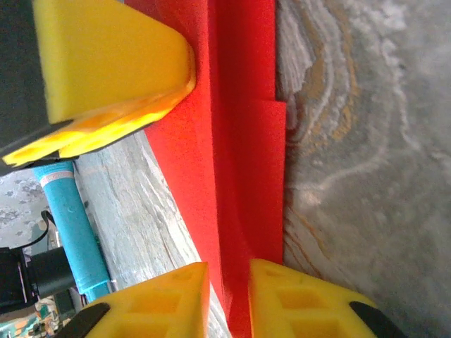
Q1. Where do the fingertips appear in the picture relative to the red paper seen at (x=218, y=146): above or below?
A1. In the picture, the fingertips are below the red paper seen at (x=218, y=146).

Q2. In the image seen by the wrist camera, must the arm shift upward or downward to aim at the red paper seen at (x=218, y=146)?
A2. Shift up, then it points at the red paper seen at (x=218, y=146).

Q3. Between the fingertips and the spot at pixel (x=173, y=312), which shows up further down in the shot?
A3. The spot at pixel (x=173, y=312) is further down in the shot.

